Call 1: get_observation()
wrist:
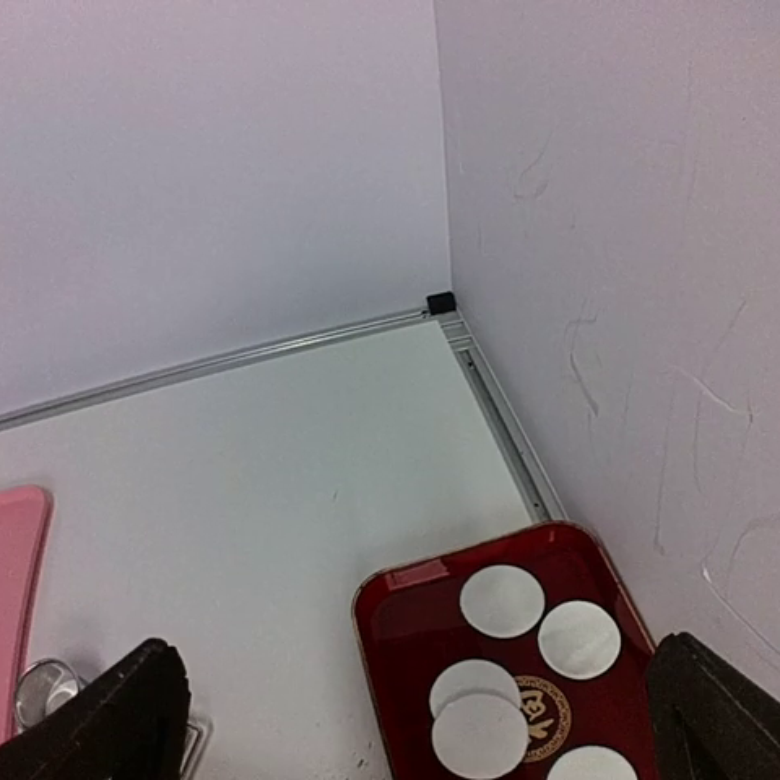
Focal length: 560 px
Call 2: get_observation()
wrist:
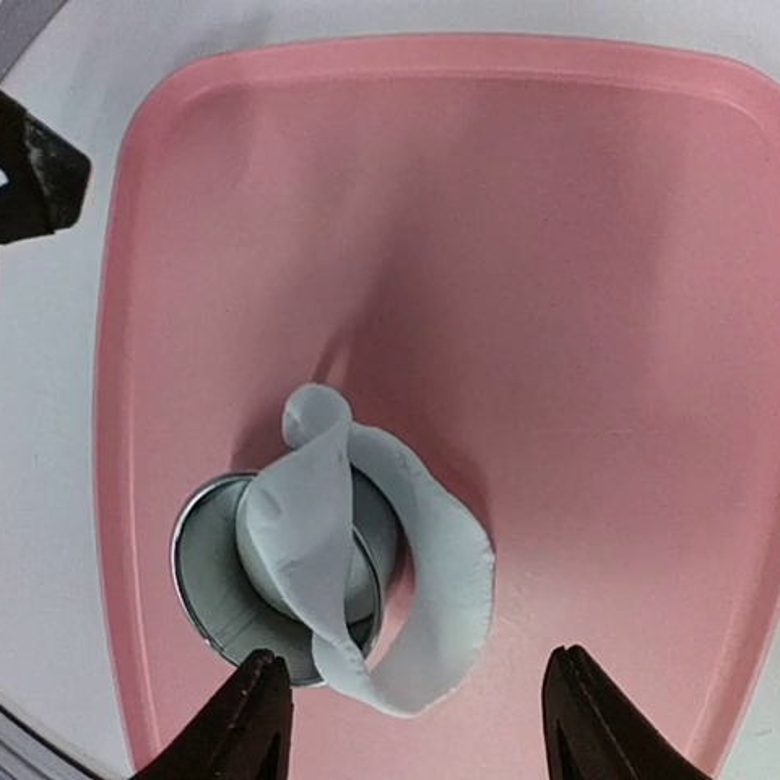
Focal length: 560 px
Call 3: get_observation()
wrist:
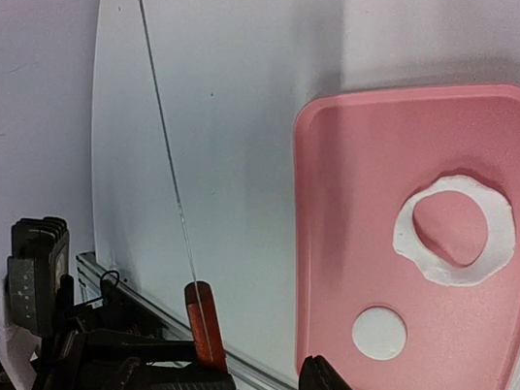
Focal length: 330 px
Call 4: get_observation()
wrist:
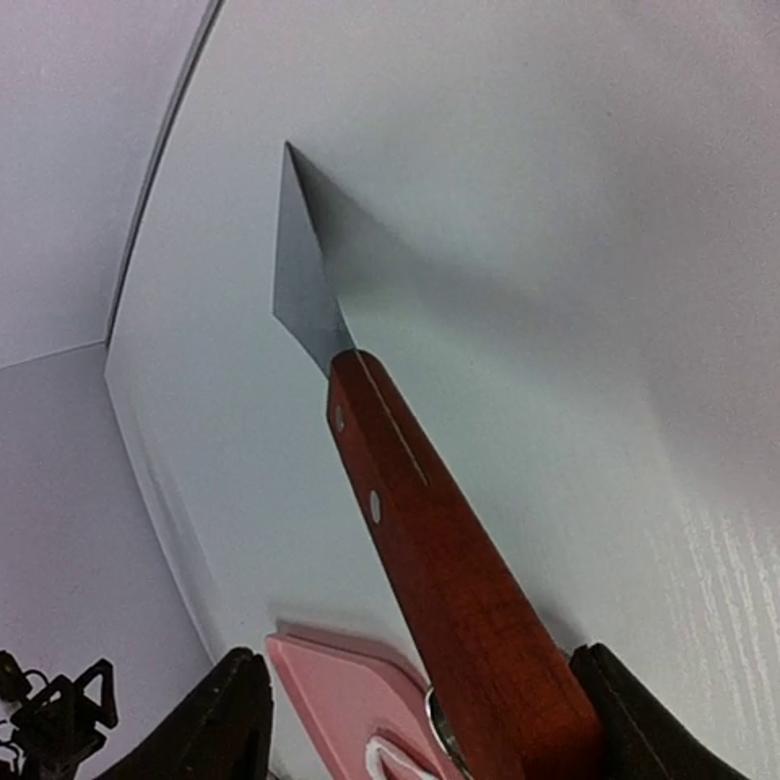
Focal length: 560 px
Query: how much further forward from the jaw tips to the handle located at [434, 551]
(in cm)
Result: 1.0
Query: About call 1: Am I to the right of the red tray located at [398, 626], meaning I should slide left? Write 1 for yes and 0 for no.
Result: 1
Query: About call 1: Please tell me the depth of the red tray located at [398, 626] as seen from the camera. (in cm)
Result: 34.0
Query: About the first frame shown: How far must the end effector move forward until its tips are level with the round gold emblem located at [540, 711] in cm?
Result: 11.4
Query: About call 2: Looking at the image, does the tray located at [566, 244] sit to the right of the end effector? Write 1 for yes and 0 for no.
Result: 1
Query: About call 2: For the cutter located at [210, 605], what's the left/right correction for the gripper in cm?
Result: left 6.2
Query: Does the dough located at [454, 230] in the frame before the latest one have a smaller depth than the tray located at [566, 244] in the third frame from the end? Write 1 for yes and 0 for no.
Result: 0
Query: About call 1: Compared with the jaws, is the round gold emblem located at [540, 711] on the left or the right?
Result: right
